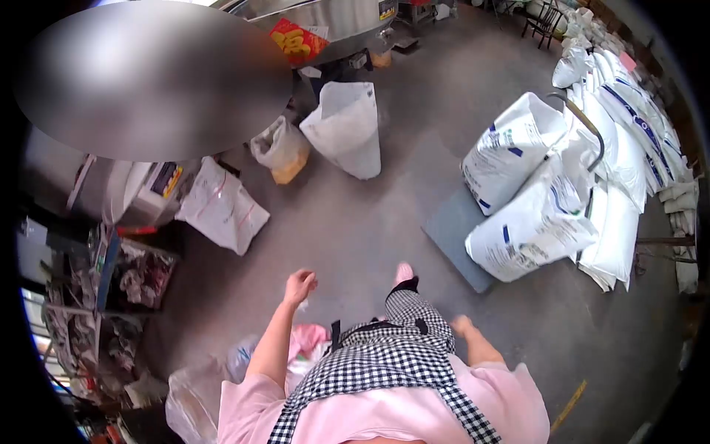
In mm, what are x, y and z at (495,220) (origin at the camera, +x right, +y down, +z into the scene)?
(610, -43, 945)

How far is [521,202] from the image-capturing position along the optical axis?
756mm

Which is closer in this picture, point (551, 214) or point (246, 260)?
point (551, 214)

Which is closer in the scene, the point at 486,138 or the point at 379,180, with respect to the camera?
the point at 486,138

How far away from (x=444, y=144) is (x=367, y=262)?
103.4cm

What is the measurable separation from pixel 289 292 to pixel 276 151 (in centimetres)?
107.7

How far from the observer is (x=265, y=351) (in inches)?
15.24

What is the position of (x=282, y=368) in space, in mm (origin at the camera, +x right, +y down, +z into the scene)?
(-178, 296, 395)

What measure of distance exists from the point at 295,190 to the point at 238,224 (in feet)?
1.569

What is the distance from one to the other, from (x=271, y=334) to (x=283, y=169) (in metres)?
1.282

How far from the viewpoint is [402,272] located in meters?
1.305

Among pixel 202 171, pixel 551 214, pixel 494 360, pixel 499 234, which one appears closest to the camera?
pixel 494 360

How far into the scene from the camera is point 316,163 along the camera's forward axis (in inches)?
61.57

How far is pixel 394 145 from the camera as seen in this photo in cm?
165.5

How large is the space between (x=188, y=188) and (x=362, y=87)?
1.090 m

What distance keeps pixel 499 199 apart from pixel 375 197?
0.752 metres

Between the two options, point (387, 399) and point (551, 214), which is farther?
point (551, 214)

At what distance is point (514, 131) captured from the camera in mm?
807

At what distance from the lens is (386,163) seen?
1.581 metres

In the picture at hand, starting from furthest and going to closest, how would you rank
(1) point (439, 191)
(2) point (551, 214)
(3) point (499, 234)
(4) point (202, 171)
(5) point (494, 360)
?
(1) point (439, 191) → (4) point (202, 171) → (3) point (499, 234) → (2) point (551, 214) → (5) point (494, 360)

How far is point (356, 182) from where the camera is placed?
1475 millimetres

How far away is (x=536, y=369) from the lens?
0.954 m

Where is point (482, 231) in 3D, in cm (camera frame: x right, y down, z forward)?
(60.0, 1.2, 106.1)
